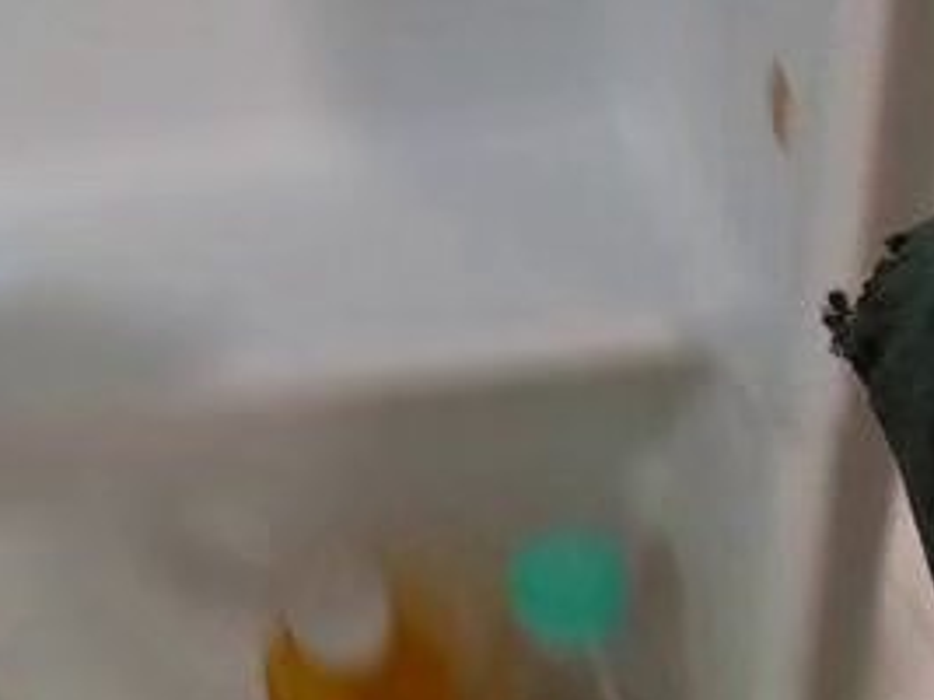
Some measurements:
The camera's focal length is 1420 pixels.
At what distance from the camera does the white cap at (337,610) appear? Measure in cm.
Approximately 37.4 cm
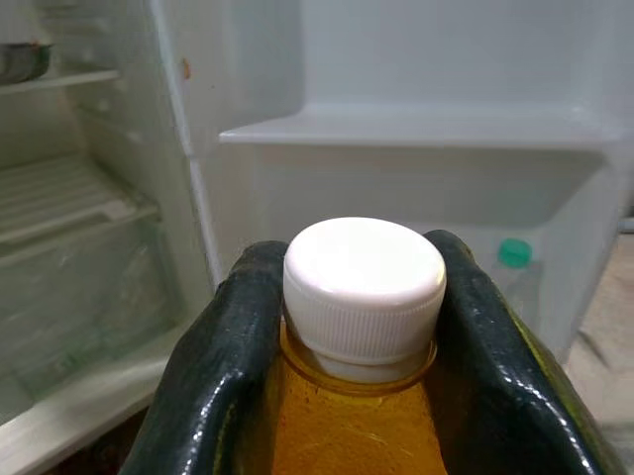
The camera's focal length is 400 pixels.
At what distance from the camera does the teal cap at (513,252) appear? Measure in cm.
Approximately 34.6 cm
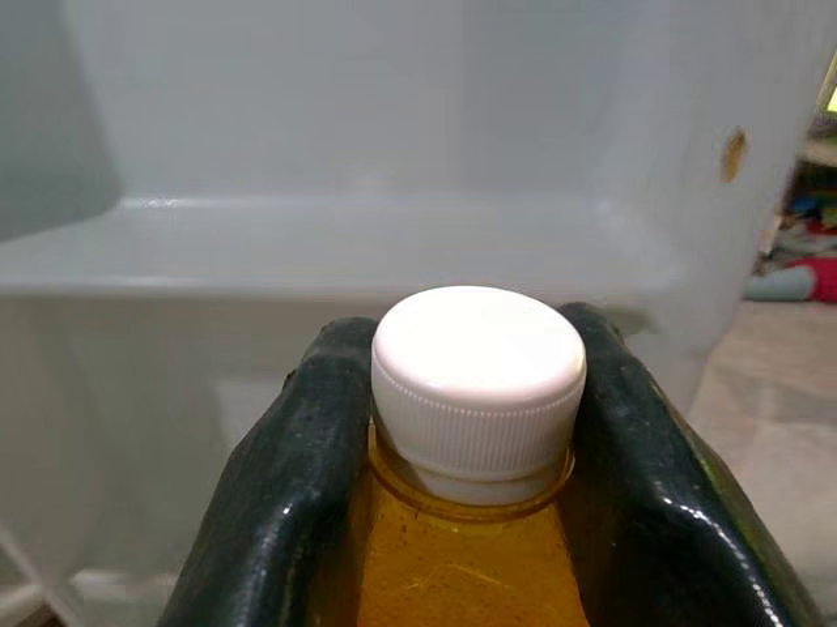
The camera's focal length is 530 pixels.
At what distance from the camera does the white cap at (478,366) appear? Measure in cm.
Approximately 6.5 cm
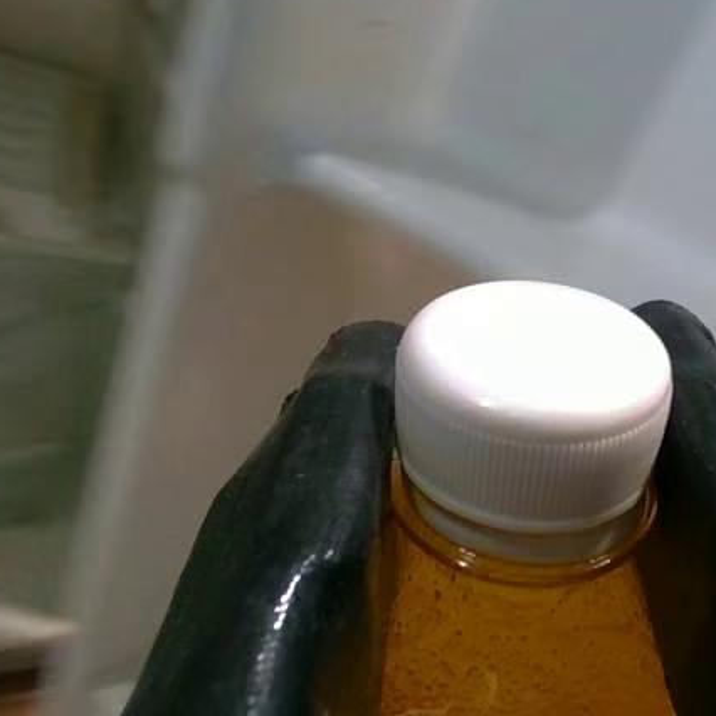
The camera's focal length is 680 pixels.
At what distance from the camera does the white cap at (535,384) appear? Measure in cm.
Approximately 6.3 cm
